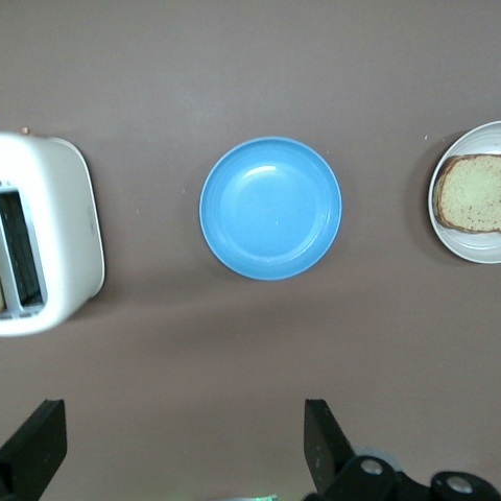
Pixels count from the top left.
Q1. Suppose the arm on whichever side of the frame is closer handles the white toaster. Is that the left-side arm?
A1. Yes.

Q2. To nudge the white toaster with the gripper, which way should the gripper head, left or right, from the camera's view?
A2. Left.

